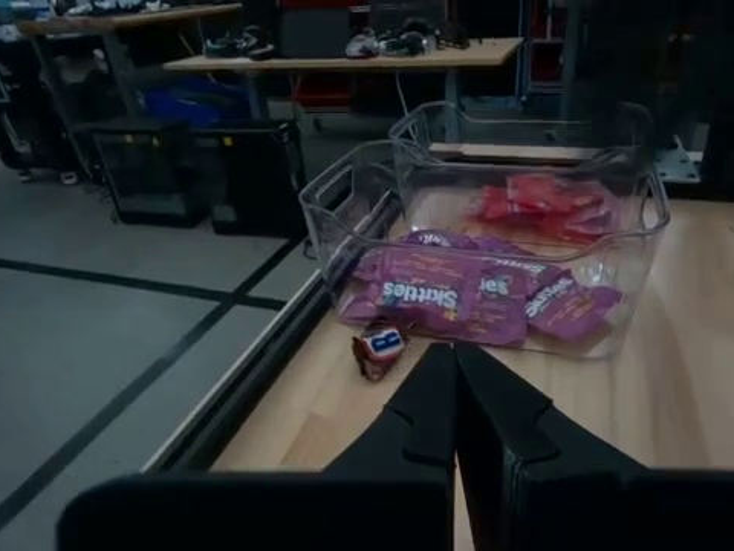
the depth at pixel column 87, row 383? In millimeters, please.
1663 mm
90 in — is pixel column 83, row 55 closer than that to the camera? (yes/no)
no
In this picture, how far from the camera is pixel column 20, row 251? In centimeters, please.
262.5 cm
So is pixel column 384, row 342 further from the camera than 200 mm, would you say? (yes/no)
yes
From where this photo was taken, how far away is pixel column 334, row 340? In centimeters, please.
39.1 cm
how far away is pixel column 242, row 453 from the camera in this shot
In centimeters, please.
30.2 cm
